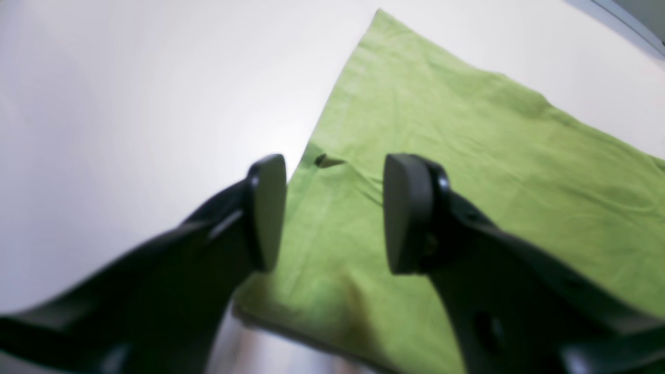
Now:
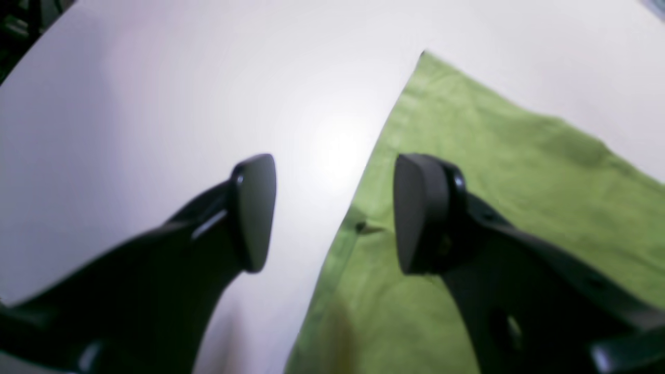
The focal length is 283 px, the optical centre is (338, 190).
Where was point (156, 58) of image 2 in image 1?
out of view
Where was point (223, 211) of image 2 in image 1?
on the gripper
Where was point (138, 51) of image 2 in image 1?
out of view
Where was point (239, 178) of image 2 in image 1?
on the gripper
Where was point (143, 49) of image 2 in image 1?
out of view
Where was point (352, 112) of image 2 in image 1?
hidden
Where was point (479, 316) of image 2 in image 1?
on the gripper
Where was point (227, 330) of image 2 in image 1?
out of view
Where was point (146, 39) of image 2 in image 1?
out of view
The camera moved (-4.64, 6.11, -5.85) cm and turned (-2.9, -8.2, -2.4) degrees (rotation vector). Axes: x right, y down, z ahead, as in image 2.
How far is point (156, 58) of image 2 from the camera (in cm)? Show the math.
Same point in image 1: out of view, so can't triangulate
Depth ≈ 27.4 cm
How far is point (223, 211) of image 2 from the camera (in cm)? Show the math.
Same point in image 1: it moves with the camera, so can't triangulate
Depth ≈ 8.1 cm
